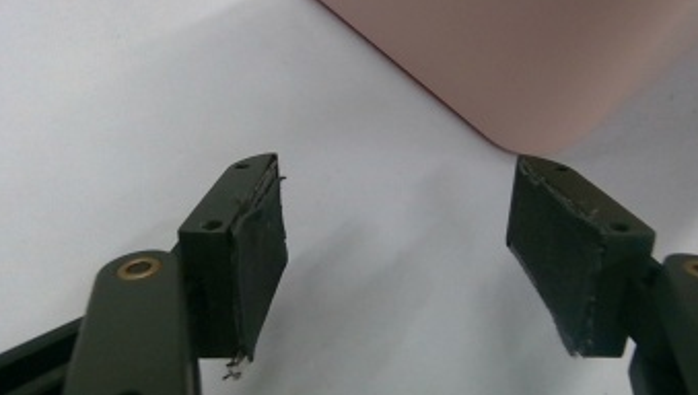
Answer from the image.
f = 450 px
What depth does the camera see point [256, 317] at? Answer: Its depth is about 8.7 centimeters.
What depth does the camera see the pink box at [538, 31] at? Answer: Its depth is about 11.4 centimeters.
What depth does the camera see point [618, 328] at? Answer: Its depth is about 7.7 centimeters.
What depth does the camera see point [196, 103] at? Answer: Its depth is about 15.4 centimeters.
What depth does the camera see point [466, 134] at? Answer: Its depth is about 15.2 centimeters.
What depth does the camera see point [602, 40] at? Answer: Its depth is about 10.6 centimeters.
